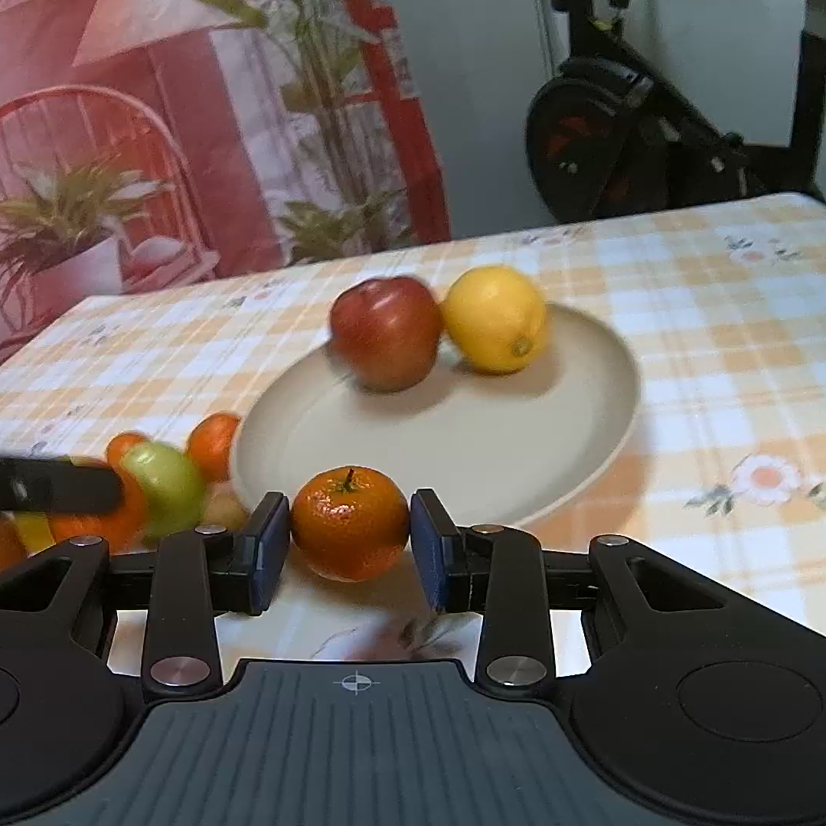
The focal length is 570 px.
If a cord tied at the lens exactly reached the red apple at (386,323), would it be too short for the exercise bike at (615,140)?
yes

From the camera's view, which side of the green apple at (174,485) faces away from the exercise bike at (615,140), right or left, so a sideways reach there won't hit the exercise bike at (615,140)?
left

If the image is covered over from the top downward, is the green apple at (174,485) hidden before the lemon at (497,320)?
no

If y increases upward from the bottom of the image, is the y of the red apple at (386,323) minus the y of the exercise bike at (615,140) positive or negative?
negative

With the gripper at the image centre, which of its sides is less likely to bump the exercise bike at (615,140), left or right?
left

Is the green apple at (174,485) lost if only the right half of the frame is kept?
yes

